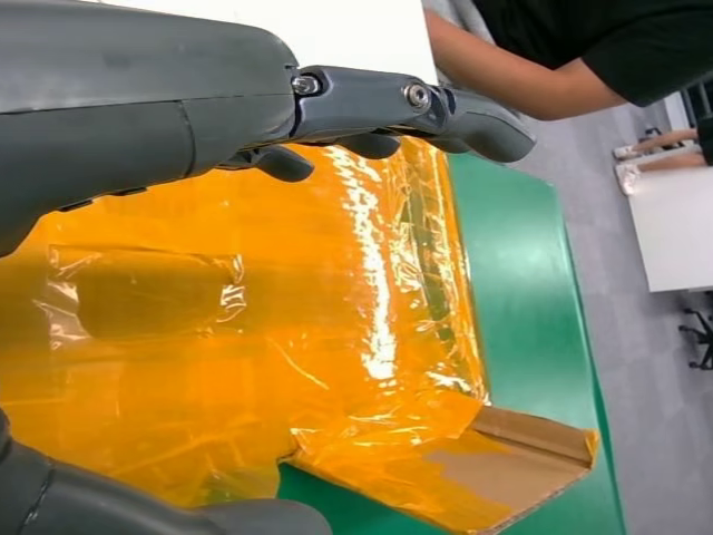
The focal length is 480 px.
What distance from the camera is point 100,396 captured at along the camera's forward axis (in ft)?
0.64

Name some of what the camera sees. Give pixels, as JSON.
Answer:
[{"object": "film", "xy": [272, 336]}]

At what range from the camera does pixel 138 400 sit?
20.5 cm

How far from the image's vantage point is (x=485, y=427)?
0.33m

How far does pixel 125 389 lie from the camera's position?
20.1cm
